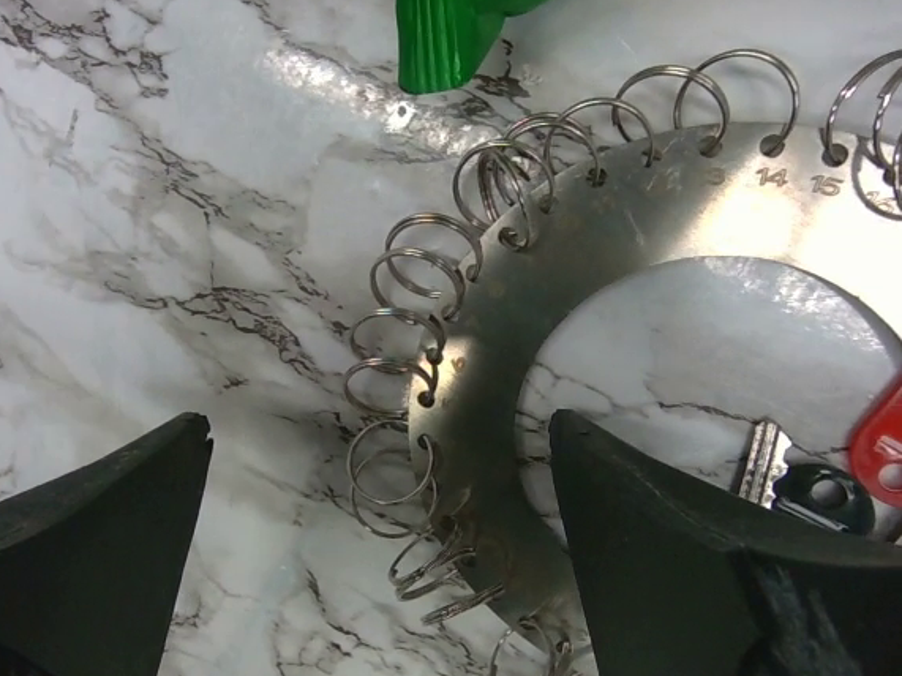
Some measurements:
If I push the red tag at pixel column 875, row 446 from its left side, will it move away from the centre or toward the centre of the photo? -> away from the centre
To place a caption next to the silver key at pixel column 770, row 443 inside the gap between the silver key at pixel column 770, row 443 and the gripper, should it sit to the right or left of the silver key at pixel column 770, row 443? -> left
